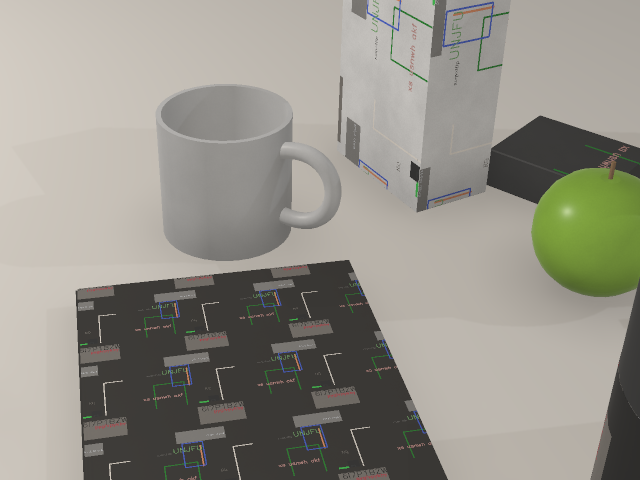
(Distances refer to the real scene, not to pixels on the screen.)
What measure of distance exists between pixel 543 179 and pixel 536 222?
0.306ft

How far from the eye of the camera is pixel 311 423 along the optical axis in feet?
1.508

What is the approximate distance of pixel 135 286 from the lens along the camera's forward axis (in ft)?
1.793

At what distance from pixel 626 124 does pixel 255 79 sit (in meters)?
0.293

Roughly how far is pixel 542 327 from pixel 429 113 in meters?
0.149

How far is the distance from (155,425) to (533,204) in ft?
1.027

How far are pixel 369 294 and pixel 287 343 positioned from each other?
0.077 meters

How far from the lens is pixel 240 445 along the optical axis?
1.466 ft

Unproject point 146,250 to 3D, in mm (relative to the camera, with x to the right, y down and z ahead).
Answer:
(-104, 6, 599)

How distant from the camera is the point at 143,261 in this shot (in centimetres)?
58.9

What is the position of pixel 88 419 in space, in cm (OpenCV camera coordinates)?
(-10.6, 8.2, 45.8)

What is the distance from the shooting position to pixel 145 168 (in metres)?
0.684

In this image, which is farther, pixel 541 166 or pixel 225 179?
pixel 541 166

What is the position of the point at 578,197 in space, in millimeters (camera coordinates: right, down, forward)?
(139, -23, 539)

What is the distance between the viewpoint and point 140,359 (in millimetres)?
495

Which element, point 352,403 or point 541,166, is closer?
point 352,403

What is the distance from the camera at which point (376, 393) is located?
0.478m

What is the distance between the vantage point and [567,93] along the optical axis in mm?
806

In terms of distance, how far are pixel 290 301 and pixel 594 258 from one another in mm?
163

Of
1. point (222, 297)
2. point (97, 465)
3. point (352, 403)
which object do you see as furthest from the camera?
point (222, 297)

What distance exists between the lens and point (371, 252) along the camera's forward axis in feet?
1.980

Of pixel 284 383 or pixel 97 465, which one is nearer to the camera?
pixel 97 465

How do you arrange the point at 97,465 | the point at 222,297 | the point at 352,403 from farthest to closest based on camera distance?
1. the point at 222,297
2. the point at 352,403
3. the point at 97,465
